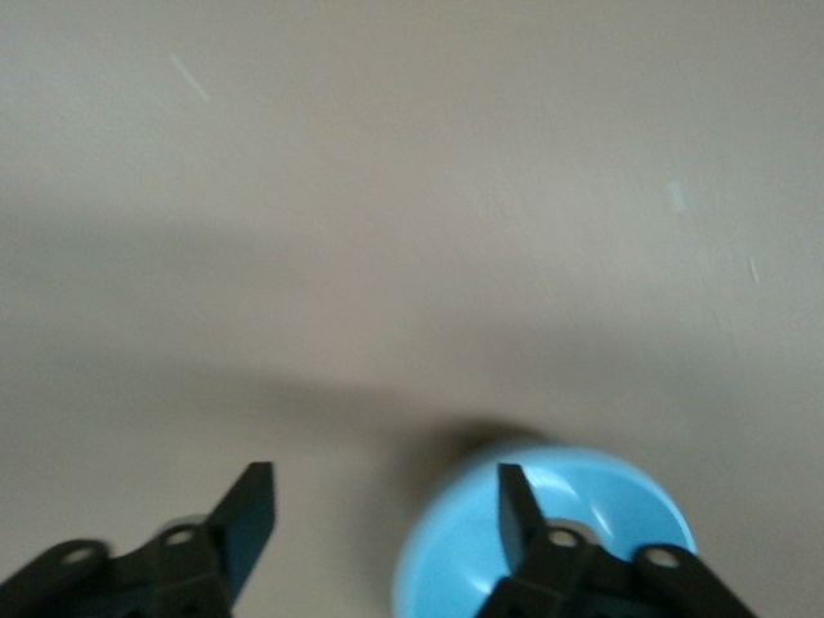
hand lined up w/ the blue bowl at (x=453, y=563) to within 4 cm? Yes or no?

no

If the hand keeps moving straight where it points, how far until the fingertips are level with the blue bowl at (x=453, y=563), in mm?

75

